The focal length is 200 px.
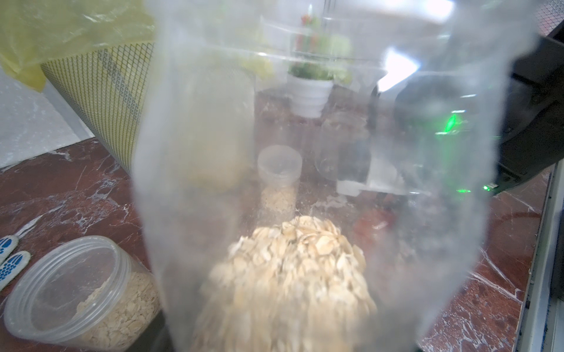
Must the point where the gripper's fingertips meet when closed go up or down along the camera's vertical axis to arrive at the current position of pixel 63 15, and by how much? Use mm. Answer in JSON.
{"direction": "up", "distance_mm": 138}

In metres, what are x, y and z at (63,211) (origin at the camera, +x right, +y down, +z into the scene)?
(-0.347, 0.054, 0.314)

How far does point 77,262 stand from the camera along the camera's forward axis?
0.16m

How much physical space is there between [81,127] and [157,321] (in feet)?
1.91

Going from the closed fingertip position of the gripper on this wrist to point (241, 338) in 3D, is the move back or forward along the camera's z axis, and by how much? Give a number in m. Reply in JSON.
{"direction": "back", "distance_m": 0.035}

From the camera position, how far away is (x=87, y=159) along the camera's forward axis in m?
0.39

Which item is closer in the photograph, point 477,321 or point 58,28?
point 58,28

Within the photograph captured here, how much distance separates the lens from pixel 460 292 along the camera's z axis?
0.26 metres

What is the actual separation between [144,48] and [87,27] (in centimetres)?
3.5

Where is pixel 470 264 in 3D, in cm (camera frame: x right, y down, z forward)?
(27.8, 12.3, 28.9)

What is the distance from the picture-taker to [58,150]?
1.329 ft

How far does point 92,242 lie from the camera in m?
0.16

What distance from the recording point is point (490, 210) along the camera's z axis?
356 mm

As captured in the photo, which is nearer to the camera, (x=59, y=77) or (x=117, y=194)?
(x=59, y=77)

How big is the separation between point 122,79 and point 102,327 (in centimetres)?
20.2

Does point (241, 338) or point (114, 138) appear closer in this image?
point (241, 338)

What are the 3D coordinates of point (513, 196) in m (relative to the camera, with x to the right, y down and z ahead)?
(0.448, 0.038, 0.379)

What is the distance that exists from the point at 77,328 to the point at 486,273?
45.6 centimetres

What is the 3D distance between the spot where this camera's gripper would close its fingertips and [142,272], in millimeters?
200

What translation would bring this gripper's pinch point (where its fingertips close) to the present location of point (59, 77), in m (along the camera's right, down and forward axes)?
(-0.191, -0.130, 0.074)

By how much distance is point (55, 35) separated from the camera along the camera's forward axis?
4.72 inches

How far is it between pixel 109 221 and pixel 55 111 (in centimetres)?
29.1

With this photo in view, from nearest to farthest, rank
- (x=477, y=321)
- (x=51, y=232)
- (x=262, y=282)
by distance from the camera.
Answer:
(x=262, y=282)
(x=477, y=321)
(x=51, y=232)

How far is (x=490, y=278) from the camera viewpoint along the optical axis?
277 mm

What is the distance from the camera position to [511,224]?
33.8cm

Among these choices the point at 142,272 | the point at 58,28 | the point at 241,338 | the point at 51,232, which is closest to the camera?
the point at 241,338

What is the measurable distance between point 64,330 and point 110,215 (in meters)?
0.23
